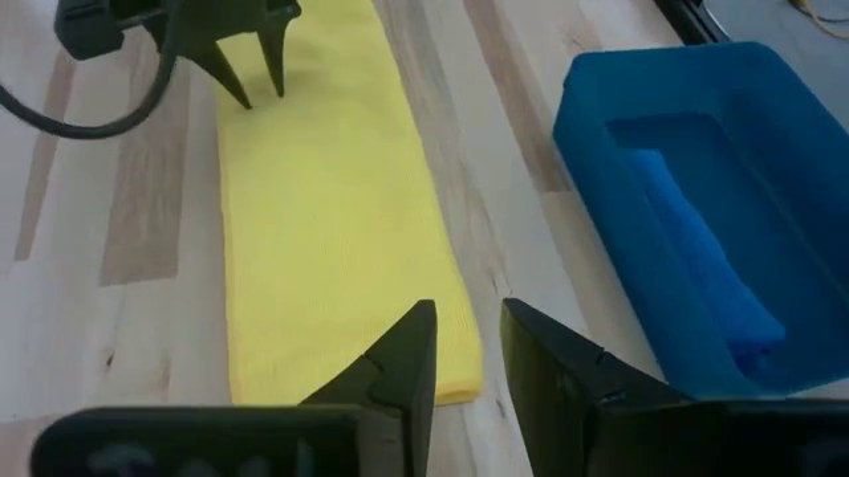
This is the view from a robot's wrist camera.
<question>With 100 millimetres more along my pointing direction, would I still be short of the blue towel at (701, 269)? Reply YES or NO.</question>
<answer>YES</answer>
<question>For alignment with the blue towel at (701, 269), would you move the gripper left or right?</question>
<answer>right</answer>
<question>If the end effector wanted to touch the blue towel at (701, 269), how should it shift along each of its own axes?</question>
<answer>162 millimetres right / 58 millimetres down / 153 millimetres forward</answer>
